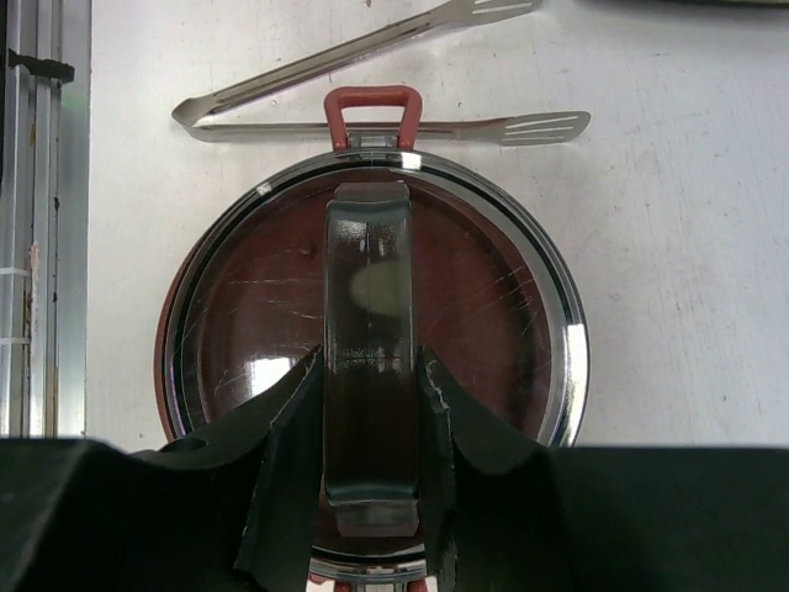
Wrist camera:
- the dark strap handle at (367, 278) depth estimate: 5in
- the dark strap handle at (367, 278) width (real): 1in
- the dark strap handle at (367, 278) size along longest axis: 4in
